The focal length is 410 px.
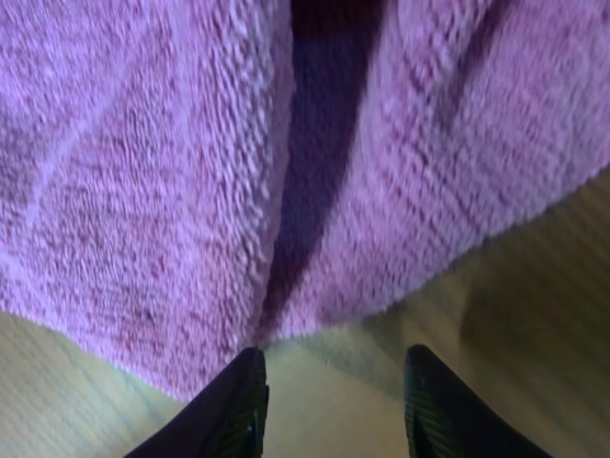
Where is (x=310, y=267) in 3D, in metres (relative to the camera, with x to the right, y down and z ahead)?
(0.002, 0.011, 0.115)

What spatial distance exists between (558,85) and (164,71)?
10.2cm

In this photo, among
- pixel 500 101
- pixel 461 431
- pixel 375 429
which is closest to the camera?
pixel 461 431

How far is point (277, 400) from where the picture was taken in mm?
131

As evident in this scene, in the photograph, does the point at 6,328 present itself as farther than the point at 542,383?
Yes

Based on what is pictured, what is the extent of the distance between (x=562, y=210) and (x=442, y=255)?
0.100ft

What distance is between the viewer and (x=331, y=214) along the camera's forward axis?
0.11 m

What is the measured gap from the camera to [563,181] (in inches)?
3.68

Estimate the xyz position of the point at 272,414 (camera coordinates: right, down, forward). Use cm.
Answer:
(-1.0, 5.9, 13.2)

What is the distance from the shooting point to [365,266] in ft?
0.36

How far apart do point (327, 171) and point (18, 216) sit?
10.8cm

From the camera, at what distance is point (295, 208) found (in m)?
0.11

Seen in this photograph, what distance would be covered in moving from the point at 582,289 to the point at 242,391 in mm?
84

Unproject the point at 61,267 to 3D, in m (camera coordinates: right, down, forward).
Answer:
(-0.080, 0.013, 0.141)

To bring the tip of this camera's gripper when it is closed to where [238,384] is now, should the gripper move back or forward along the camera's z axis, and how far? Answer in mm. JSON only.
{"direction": "back", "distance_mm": 19}

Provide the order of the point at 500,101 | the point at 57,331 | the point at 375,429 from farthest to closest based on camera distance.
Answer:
1. the point at 57,331
2. the point at 375,429
3. the point at 500,101

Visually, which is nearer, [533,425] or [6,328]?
[533,425]

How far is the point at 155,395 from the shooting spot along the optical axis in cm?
14.8

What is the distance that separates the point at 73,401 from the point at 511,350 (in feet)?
0.52

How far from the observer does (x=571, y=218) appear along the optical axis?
0.10 metres

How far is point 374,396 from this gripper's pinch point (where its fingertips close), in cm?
3.3

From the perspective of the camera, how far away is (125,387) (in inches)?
5.98

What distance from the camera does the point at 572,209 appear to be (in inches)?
3.76

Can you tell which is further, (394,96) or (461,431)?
(394,96)

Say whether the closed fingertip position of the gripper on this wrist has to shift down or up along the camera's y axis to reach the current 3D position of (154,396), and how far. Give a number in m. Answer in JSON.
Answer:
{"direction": "down", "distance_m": 0.024}

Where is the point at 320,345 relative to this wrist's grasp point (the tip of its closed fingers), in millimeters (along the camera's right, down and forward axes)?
(-1, 0, 28)

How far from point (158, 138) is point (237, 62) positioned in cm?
4.4
